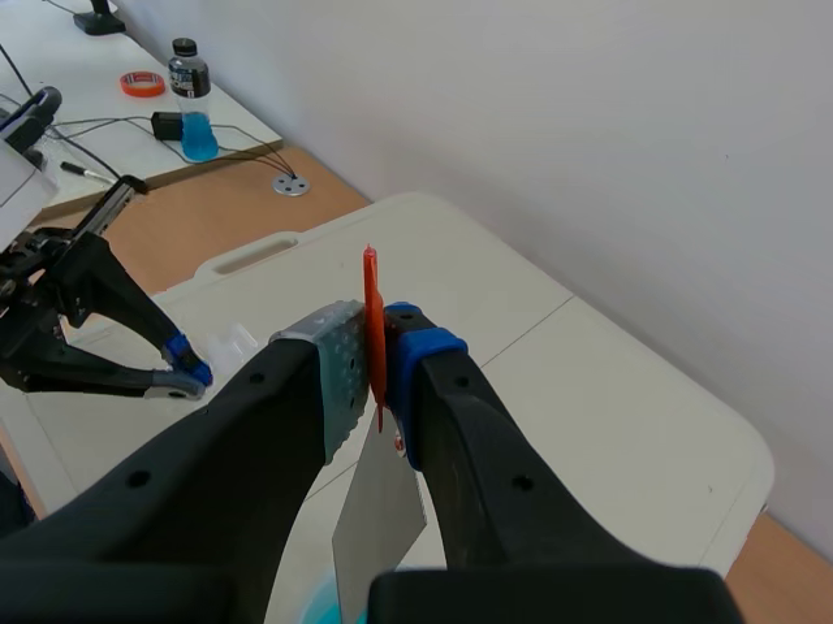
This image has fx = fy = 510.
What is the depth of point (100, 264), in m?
0.24
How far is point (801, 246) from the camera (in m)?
0.53
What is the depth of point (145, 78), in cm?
119.9
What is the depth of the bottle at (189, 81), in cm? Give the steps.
Actual size ~ 23.0 cm
Edge pixels: (182, 37), (204, 160)
Apparent size = sqrt((204 - 182)**2 + (160 - 37)**2) = 125 px
Depth = focal length * actual size / apparent size = 510 * 23.0 / 125 = 93.8 cm
